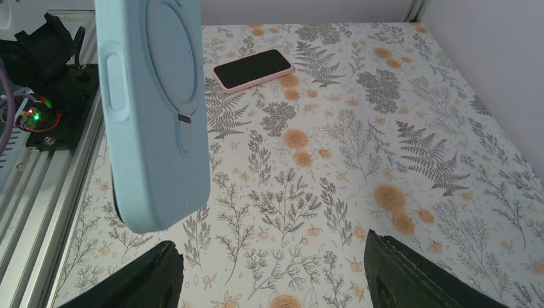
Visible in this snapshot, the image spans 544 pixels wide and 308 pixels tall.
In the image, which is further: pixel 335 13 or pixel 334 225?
pixel 335 13

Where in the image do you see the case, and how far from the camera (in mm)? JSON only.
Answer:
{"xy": [154, 109], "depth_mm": 102}

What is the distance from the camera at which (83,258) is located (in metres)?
0.342

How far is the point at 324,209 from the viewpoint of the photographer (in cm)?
39.4

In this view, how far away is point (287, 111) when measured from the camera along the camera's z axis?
0.497 meters

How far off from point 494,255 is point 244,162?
0.370 metres

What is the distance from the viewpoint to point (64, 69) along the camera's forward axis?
1.382ft

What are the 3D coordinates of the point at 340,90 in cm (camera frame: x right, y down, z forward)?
(13.1, -12.9, 53.6)

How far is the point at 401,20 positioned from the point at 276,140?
56.3 cm

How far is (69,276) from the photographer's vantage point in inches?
12.96

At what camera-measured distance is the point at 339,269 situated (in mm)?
348

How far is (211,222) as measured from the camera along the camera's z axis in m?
0.375

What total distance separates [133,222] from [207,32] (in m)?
0.618

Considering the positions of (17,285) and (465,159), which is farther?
(465,159)

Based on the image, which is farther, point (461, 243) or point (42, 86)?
point (42, 86)

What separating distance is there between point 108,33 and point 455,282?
12.1 cm

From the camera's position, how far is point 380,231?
1.243 feet

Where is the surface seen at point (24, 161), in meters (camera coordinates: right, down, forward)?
(-0.374, 0.007, 0.410)
